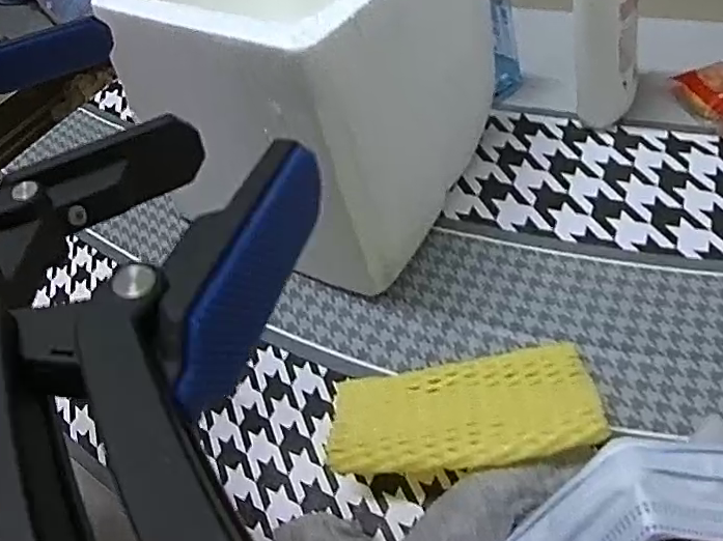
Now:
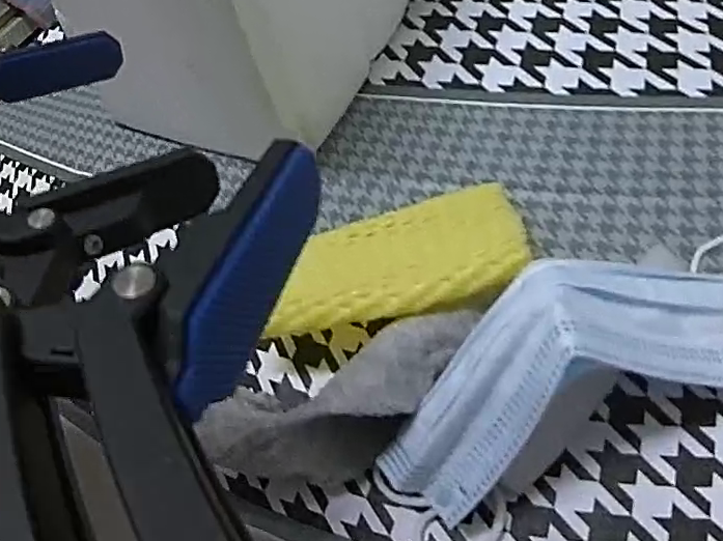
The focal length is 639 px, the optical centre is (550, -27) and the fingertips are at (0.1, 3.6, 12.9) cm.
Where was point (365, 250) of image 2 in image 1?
[448, 398]
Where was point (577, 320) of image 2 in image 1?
[654, 500]
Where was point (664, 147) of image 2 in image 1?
[722, 313]
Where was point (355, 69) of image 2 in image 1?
[432, 203]
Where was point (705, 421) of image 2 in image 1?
out of view
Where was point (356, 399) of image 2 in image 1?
out of view
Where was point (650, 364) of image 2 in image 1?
[705, 530]
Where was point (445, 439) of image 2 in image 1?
out of view
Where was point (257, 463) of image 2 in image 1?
out of view
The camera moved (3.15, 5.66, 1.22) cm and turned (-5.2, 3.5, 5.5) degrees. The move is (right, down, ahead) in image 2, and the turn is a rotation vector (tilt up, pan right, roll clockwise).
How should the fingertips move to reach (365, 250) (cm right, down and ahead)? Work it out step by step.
Match in image 1: (448, 398)
Lens distortion: too large to triangulate
Depth by eye ≈ 22.5 cm
Right of the camera ≈ -7.2 cm
Down from the camera ≈ 10.8 cm
Offset = (right, down, depth) − fingertips = (-7.2, 10.8, 22.5) − (0.1, 3.6, 12.9) = (-7.3, 7.2, 9.6) cm
Between the fingers? no
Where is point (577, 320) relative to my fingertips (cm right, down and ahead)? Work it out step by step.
Match in image 1: (654, 500)
Lens distortion: too large to triangulate
Depth by eye ≈ 15.3 cm
Right of the camera ≈ 0.7 cm
Down from the camera ≈ 9.3 cm
Offset = (right, down, depth) − fingertips = (0.7, 9.3, 15.3) − (0.1, 3.6, 12.9) = (0.6, 5.7, 2.4) cm
Between the fingers? no
